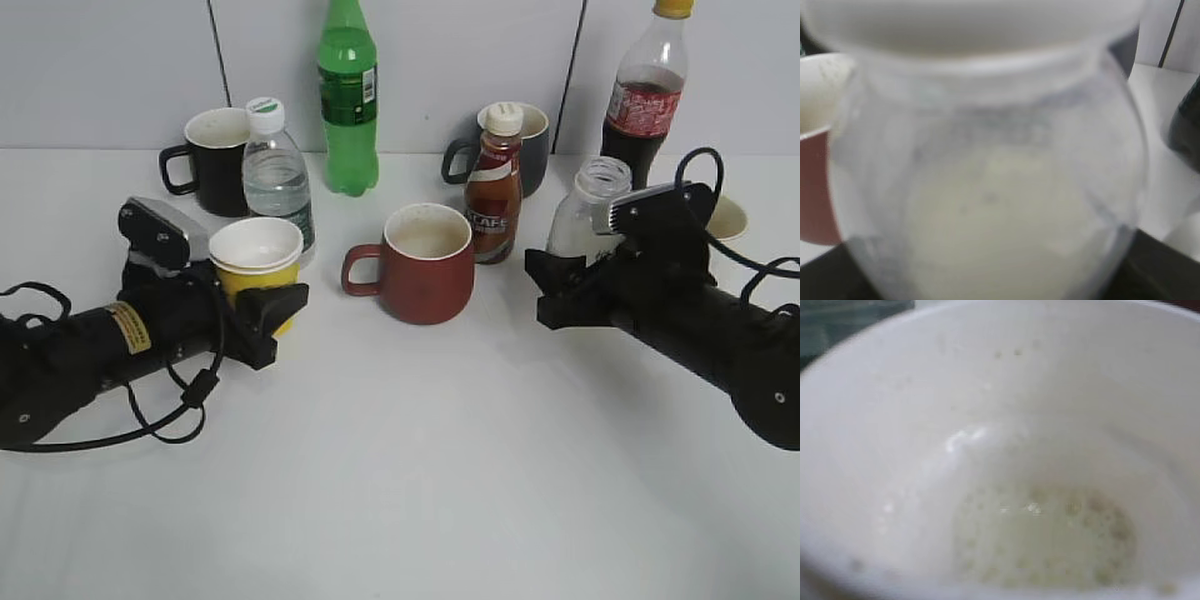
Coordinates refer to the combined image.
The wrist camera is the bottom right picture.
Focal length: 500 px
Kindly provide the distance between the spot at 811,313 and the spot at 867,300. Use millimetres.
13 mm

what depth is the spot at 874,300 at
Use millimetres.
124 mm

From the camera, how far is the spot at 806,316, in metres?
0.118 m

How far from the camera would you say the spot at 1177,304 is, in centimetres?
15.8 cm

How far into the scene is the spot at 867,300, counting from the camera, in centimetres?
12.2 cm

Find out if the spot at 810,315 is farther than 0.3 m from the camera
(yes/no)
No

